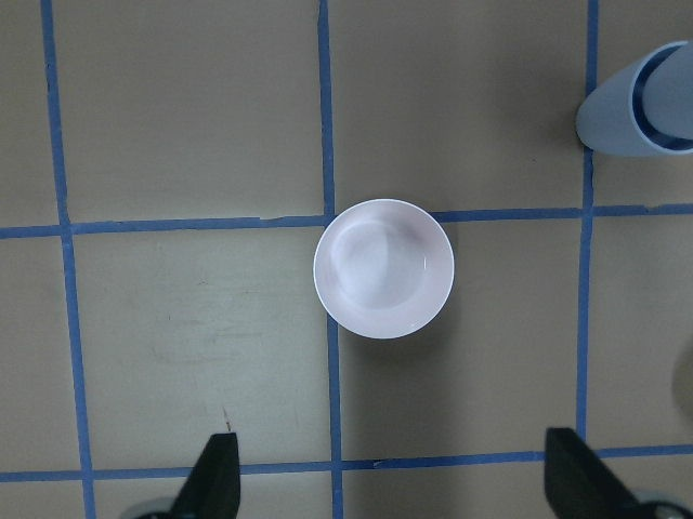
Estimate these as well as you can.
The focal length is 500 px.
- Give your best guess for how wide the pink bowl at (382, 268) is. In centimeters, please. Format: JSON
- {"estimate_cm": 12.2}
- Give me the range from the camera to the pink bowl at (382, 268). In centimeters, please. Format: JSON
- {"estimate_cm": 46.6}
